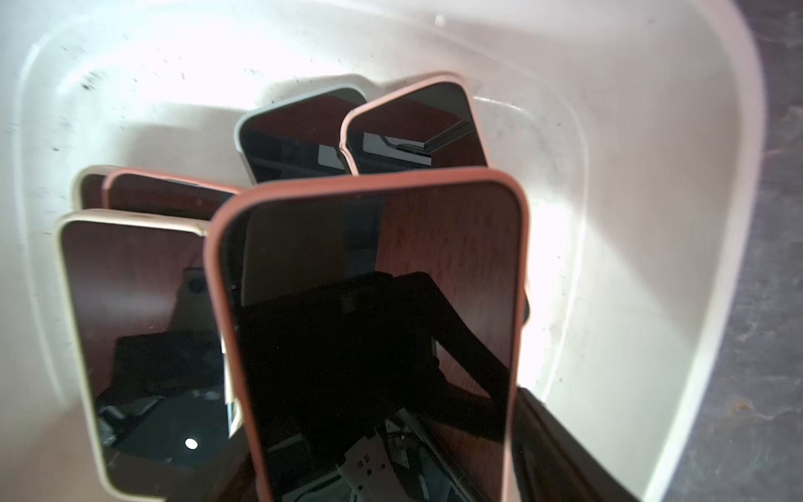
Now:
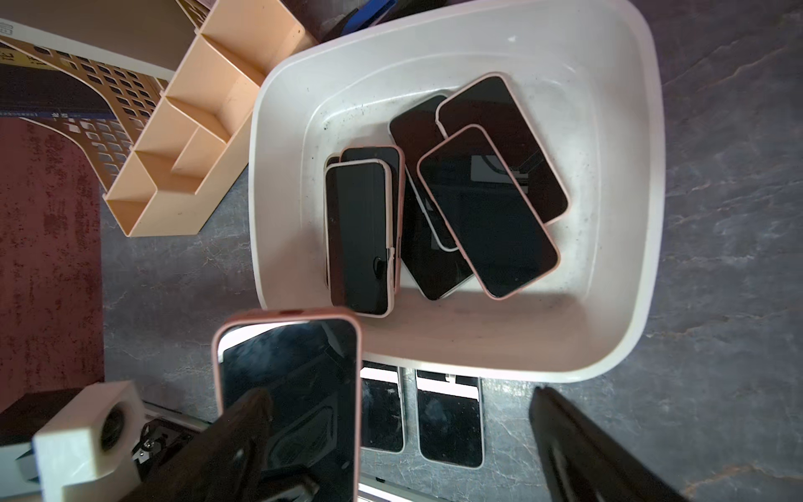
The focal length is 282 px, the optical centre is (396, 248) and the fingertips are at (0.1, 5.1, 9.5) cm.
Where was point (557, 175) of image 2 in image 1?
[526, 264]
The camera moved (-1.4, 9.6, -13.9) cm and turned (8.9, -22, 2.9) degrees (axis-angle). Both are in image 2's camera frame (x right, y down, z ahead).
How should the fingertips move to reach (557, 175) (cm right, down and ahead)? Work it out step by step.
In image 1: (526, 264)
Lens distortion: small
Without the rotation = (526, 264) rotated by (-8.9, 22, -2.9) degrees = (704, 310)
Parallax in x = 704 - 557 = 147 px
Pixels from centre = 704 - 396 = 308 px
Depth = (focal length * move right - pixels from centre * move ahead) / parallax = (282 * (-1.4) - 308 * (-13.9)) / 147 = (-394.8 - (-4281.2)) / 147 = 3886.4 / 147 = 26.4 cm
Right of the camera ≈ 15.1 cm
Down from the camera ≈ -6.4 cm
Offset = (right, down, depth) - fingertips = (15.1, -6.4, 26.4) - (0.1, 5.1, 9.5) = (15.0, -11.5, 16.9) cm
Between the fingers? no
